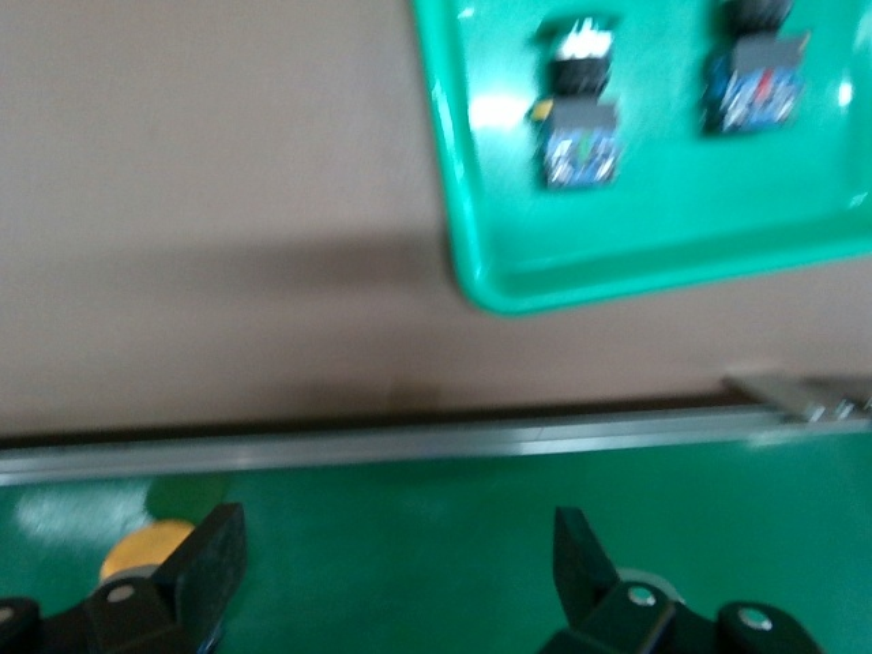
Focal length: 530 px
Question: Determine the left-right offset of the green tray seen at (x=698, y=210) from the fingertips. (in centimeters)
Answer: right: 15.5

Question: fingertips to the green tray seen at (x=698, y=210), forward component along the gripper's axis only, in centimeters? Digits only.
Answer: 13.8

